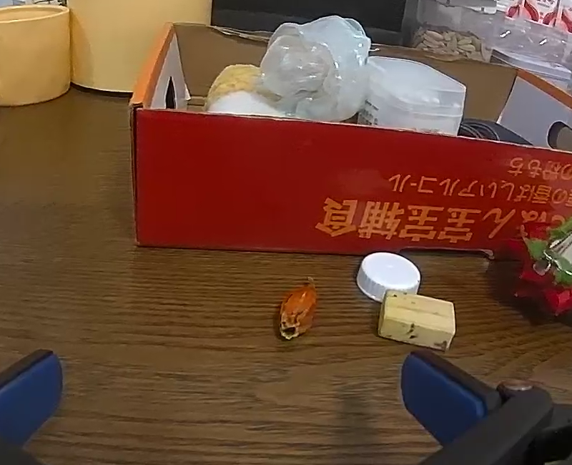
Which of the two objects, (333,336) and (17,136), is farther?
(17,136)

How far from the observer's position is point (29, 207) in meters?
0.277

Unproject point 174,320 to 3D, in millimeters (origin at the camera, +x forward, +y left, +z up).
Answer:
(216, 46, -37)

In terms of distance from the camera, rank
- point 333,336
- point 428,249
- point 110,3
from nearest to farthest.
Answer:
point 333,336
point 428,249
point 110,3

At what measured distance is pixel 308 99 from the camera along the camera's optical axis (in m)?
0.290

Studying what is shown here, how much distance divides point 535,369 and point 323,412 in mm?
103

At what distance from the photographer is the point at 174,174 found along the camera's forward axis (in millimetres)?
235

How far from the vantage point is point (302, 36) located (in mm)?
277

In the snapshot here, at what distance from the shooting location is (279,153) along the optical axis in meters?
0.234

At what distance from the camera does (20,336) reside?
0.192 m

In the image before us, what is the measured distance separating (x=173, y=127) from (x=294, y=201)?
0.217ft

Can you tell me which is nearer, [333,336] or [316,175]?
[333,336]

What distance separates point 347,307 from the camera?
239 millimetres

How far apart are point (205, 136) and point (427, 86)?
132mm

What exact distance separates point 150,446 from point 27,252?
0.130m

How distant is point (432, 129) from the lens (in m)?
0.275

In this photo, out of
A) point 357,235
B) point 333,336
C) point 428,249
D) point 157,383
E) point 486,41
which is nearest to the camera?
point 157,383

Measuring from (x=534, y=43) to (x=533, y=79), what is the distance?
28.5 cm

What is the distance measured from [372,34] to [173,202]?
1.438 ft

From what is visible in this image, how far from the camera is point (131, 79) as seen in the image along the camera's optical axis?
0.449 meters

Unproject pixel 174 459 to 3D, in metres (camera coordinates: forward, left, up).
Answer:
(0.158, 0.035, -0.073)

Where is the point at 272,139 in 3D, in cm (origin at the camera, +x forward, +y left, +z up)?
(23.0, 0.6, 4.0)
